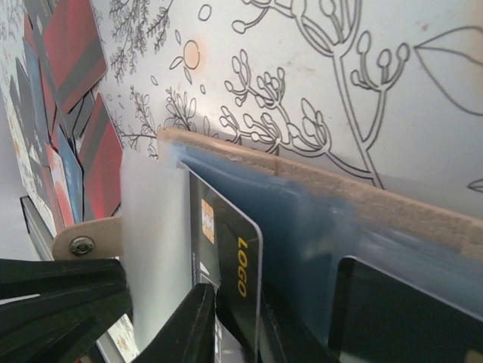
Scrolling through this picture from its upper end, which of the black VIP card seen at (225,234) or the black credit card seen at (394,324) do you come across first?
1) the black VIP card 2) the black credit card
Answer:
1
To carry the black VIP card seen at (225,234) over to the black credit card seen at (394,324), should the arm head toward the left side of the frame?
1) no 2) yes
Answer:
1
After a quarter turn clockwise, is the black VIP card seen at (225,234) above or below the black credit card seen at (394,324)?
1) below 2) above
Answer:
2
Taking image rows numbered from the top, is the row of the black VIP card seen at (225,234) minus the row of the black credit card seen at (394,324) positive or negative?
1) negative 2) positive
Answer:
1
